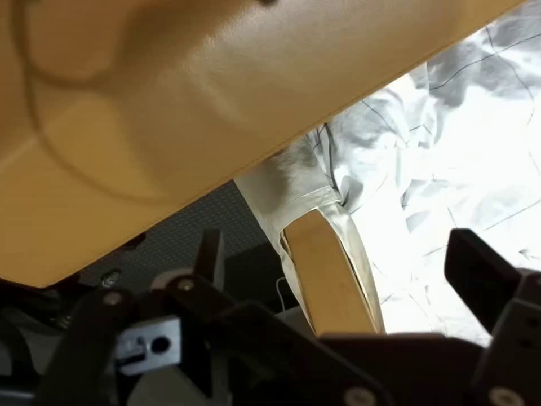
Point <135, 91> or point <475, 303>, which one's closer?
Should be point <475, 303>.

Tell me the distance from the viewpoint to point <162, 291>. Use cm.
Depth: 11.3 cm.

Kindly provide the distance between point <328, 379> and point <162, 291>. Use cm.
I'd say 5.7 cm.

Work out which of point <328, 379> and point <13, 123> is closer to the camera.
Point <328, 379> is closest.

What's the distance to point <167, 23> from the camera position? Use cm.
Close to 21.5 cm.

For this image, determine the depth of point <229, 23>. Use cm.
Looks like 21.6 cm.

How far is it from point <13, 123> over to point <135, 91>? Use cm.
Best guess: 8.0 cm.

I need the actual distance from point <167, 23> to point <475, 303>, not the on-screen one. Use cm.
Close to 19.3 cm.

